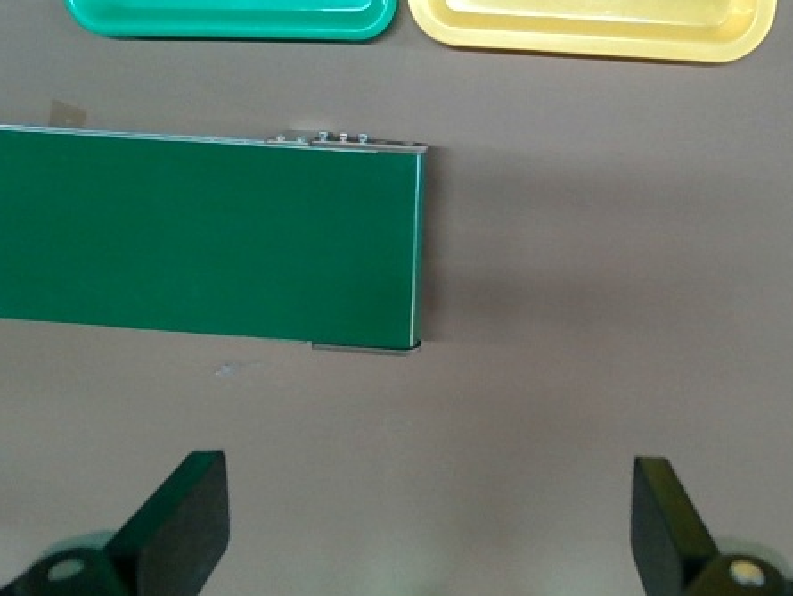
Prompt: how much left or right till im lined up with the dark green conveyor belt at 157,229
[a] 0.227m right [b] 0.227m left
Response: b

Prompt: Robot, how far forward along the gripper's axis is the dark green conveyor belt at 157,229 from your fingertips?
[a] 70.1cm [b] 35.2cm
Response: b

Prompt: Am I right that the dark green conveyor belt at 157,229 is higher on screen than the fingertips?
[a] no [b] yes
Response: b

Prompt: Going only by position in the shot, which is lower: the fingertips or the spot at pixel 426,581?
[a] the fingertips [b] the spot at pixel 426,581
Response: b

